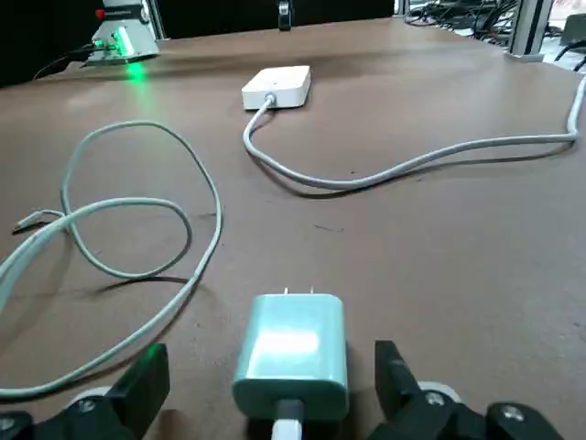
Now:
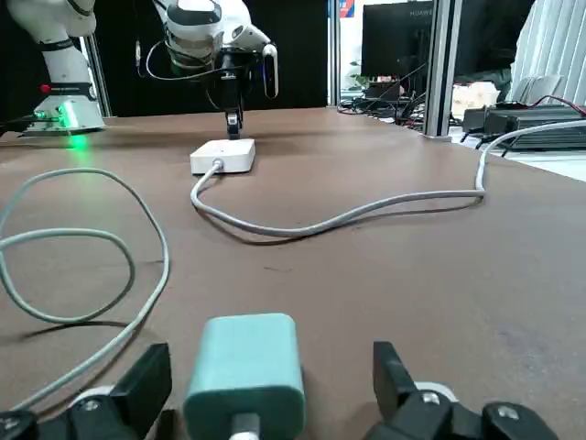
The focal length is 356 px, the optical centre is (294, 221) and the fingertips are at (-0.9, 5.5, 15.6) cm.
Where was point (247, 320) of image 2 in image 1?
[294, 300]
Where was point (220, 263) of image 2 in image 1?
[271, 219]
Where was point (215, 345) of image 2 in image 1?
[262, 325]
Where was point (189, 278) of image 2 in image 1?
[241, 235]
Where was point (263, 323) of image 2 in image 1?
[309, 305]
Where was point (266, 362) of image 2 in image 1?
[310, 351]
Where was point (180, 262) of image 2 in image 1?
[232, 216]
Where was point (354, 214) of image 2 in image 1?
[417, 164]
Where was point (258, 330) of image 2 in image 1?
[304, 313]
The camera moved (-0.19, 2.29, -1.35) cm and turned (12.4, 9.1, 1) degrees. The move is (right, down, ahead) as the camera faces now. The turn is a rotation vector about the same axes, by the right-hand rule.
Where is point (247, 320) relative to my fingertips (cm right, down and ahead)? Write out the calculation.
Match in image 1: (294, 300)
Lens distortion: small
Corrected for the turn = (294, 300) rotated by (-12.4, -9.1, -1) degrees = (237, 389)
Parallax in y = 389 - 320 = 69 px
Pixels from centre = 389 - 221 = 168 px
Depth = (focal length * move down - pixels from centre * move ahead) / parallax = (356 * 2.29 - 168 * (-1.35)) / 69 = (815.24 - (-226.8)) / 69 = 1042.04 / 69 = 15.1 cm
Right of the camera = (x - centre x) * depth / focal length = (247 - 294) * 15.1 / 356 = -2.0 cm
Down from the camera = (y - centre y) * depth / focal length = (320 - 221) * 15.1 / 356 = 4.2 cm
Offset = (right, down, depth) - fingertips = (-2.0, 4.2, 15.1) - (-0.9, 5.5, 15.6) = (-1.1, -1.3, -0.5) cm
Between the fingers? maybe
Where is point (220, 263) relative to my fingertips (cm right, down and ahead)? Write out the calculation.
Match in image 1: (271, 219)
Lens distortion: small
Corrected for the turn = (271, 219) rotated by (-12.4, -9.1, -1) degrees = (212, 299)
Parallax in y = 299 - 263 = 36 px
Pixels from centre = 299 - 221 = 78 px
Depth = (focal length * move down - pixels from centre * move ahead) / parallax = (356 * 2.29 - 78 * (-1.35)) / 36 = (815.24 - (-105.3)) / 36 = 920.54 / 36 = 25.6 cm
Right of the camera = (x - centre x) * depth / focal length = (220 - 294) * 25.6 / 356 = -5.3 cm
Down from the camera = (y - centre y) * depth / focal length = (263 - 221) * 25.6 / 356 = 3.0 cm
Offset = (right, down, depth) - fingertips = (-5.3, 3.0, 25.6) - (-0.9, 5.5, 15.6) = (-4.4, -2.5, 10.0) cm
Between the fingers? no
